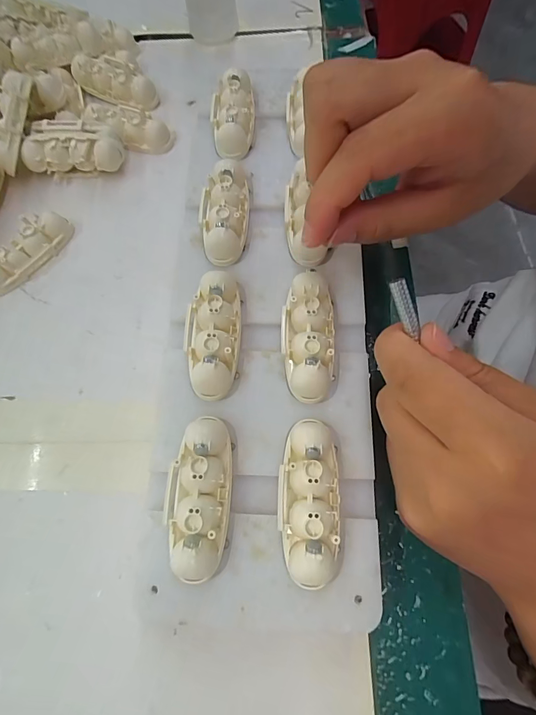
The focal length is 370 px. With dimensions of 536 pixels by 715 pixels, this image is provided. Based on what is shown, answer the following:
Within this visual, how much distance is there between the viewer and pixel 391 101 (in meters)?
0.13

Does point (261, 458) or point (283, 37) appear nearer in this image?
point (261, 458)

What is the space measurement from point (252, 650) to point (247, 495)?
59 mm

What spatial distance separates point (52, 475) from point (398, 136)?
0.21 metres

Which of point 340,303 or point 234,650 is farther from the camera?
point 340,303

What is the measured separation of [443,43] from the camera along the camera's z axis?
3.558ft

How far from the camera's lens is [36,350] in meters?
0.21

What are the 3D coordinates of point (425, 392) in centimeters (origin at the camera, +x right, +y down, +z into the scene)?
(5.4, 1.2, 12.8)

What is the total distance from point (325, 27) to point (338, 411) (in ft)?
1.02

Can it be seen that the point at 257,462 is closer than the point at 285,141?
Yes

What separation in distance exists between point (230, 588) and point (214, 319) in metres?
0.12

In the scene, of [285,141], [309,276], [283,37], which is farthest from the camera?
[283,37]

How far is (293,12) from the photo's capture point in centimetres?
30.1

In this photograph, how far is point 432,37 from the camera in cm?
107.7

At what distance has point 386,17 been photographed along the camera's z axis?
104.7 cm

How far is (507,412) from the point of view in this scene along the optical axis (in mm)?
119

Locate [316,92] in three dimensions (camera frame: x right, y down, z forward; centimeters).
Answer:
(1.8, -9.8, 13.7)

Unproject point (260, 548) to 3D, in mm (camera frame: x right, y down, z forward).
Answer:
(-3, 79, 153)

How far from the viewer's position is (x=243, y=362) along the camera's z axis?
0.603 feet

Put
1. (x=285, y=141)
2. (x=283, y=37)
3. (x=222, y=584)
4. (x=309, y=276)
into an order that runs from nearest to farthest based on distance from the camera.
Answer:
(x=222, y=584)
(x=309, y=276)
(x=285, y=141)
(x=283, y=37)

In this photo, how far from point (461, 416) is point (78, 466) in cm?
17.5

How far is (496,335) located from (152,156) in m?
0.30

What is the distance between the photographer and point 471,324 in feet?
1.10
